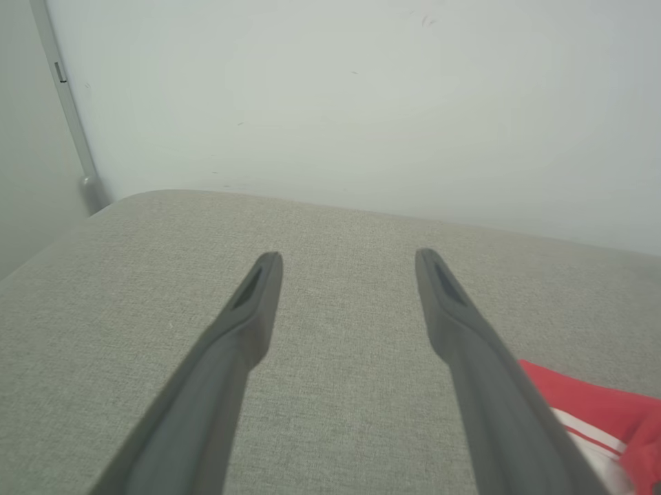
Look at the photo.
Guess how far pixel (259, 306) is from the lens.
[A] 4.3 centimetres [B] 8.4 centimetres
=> B
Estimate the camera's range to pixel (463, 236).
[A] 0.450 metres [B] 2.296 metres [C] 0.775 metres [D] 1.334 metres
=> A
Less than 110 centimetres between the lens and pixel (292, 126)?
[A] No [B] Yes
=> B
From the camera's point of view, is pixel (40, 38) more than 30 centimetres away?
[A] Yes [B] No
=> A
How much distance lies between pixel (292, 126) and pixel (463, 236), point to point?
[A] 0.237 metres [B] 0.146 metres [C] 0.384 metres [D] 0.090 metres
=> C
